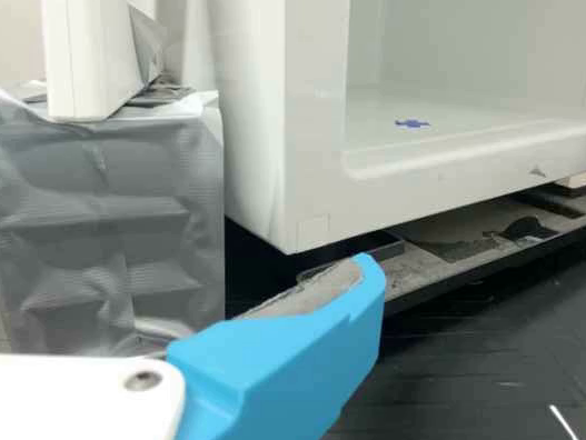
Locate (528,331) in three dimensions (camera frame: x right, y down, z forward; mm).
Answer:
(115, 54, 238)

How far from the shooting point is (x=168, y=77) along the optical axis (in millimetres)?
286

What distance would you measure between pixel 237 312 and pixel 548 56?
0.327 metres

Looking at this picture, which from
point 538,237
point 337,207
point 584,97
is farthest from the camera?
point 584,97

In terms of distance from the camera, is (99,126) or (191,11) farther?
(191,11)

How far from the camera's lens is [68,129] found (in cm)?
17.9

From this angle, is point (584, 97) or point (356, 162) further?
point (584, 97)

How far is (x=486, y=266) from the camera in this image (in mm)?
251

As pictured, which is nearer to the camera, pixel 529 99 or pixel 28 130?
pixel 28 130

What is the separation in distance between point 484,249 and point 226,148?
169mm

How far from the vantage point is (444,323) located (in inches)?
9.60

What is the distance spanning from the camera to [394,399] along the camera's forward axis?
197 mm

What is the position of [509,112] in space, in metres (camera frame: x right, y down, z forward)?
(0.179, -0.089, 0.397)

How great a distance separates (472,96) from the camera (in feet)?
1.503

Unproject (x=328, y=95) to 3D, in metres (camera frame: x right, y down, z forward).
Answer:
(0.015, -0.054, 0.205)

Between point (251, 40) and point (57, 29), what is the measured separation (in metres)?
0.073

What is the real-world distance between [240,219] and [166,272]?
0.176 ft

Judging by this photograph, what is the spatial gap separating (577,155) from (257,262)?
24.3 centimetres

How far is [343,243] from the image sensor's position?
27.2 cm

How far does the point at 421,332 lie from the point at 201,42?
0.186m

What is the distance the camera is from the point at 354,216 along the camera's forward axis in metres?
0.240

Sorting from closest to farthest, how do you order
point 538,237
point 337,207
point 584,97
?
point 337,207, point 538,237, point 584,97

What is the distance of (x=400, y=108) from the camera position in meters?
0.421
